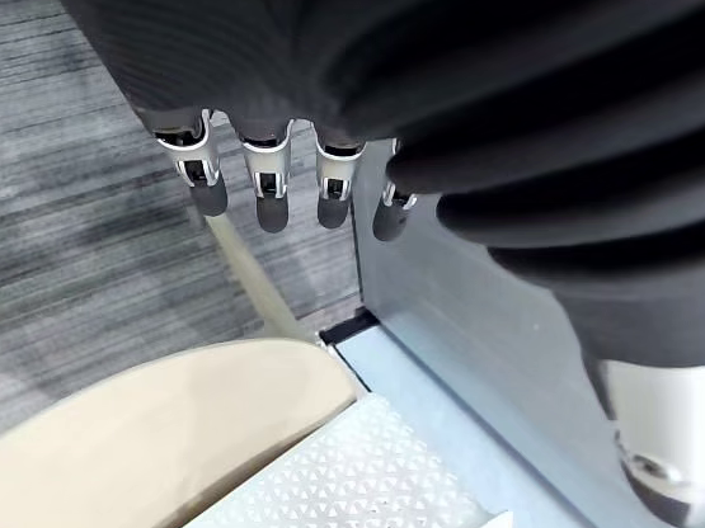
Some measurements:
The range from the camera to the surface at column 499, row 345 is 642 mm.
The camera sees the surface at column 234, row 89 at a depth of 72 mm.
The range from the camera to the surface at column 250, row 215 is 690 mm.
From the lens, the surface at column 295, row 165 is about 692 mm away.
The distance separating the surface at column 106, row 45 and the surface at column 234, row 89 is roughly 22 mm.
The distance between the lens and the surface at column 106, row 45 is 68 mm.
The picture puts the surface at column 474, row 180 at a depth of 63 mm.
